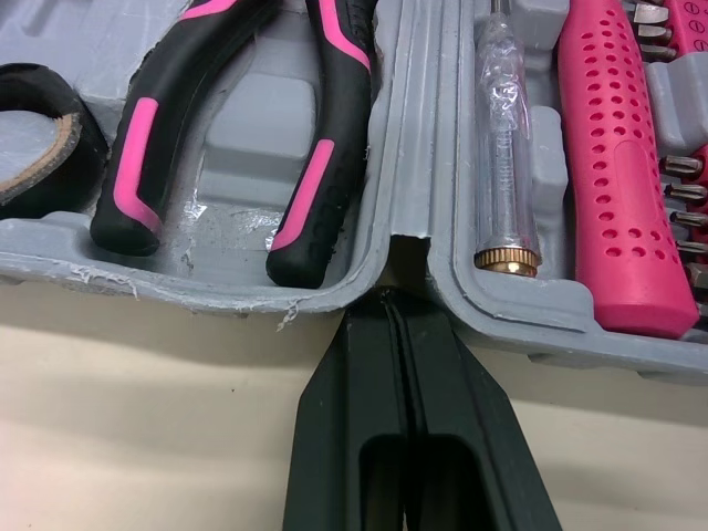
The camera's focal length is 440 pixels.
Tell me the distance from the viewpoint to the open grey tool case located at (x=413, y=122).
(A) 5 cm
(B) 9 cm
(B) 9 cm
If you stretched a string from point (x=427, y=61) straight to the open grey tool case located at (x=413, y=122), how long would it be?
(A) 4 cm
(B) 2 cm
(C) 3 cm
(B) 2 cm
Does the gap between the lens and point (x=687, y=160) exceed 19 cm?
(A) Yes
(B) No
(B) No
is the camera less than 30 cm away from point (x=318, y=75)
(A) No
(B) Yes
(B) Yes
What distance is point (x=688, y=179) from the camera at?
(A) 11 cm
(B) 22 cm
(A) 11 cm
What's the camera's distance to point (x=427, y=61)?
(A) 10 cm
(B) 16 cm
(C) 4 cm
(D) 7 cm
(A) 10 cm
